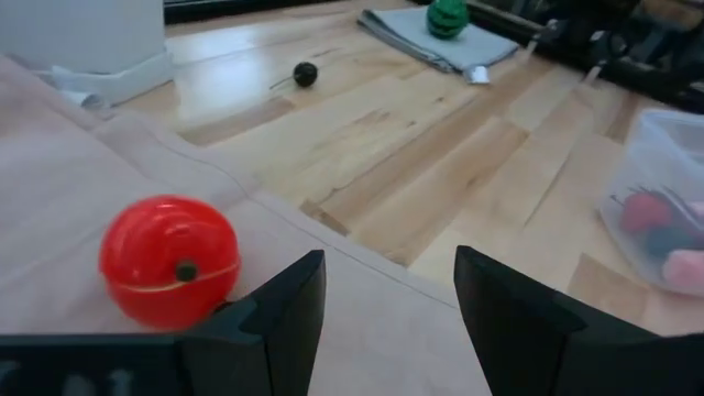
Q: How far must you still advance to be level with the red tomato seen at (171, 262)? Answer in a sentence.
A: Looking down the gripper's axis, the fingertips are behind the red tomato seen at (171, 262) by 3.0 cm.
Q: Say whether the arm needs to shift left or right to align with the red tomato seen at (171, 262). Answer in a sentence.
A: To reach the red tomato seen at (171, 262), the hand has to go left.
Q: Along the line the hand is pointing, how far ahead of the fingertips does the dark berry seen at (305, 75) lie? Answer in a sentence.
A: For the fingertips to be even with the dark berry seen at (305, 75), the arm must advance 28.4 cm.
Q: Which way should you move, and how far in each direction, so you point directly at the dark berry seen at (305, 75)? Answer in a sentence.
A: In its own frame, the gripper should go toward the dark berry seen at (305, 75) by 6.2 cm to the left and 5.3 cm up.
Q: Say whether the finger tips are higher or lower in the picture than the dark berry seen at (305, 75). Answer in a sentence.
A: The finger tips are lower in the picture.
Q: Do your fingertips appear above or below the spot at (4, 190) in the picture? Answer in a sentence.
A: The fingertips appear below the spot at (4, 190) in the picture.
